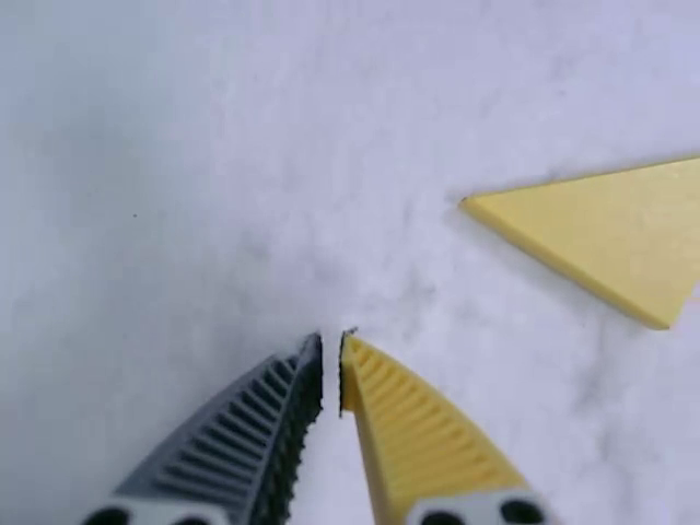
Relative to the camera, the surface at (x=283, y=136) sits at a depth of 5.9in.
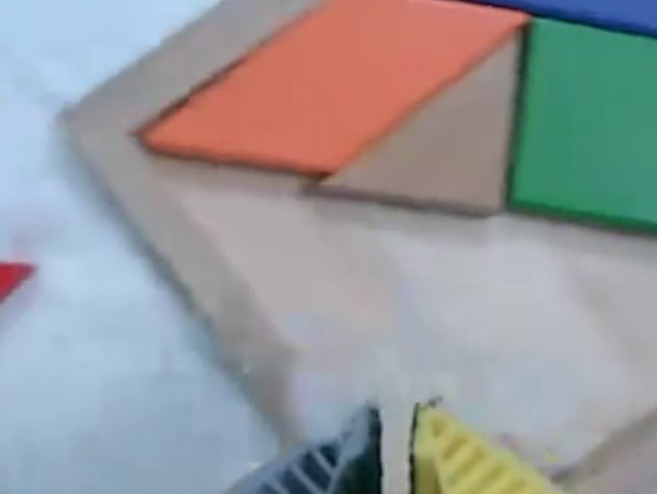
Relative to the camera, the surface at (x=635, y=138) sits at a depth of 6.5in.
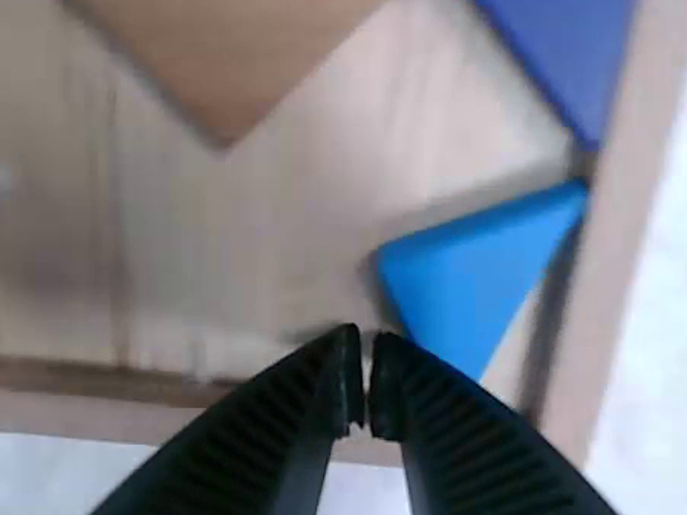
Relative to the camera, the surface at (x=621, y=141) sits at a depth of 4.1in.
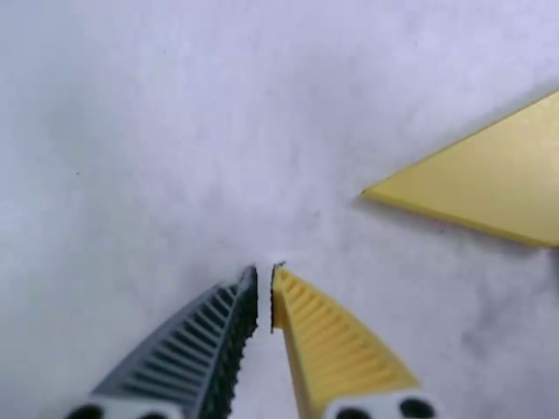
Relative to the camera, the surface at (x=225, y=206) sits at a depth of 5.6in.
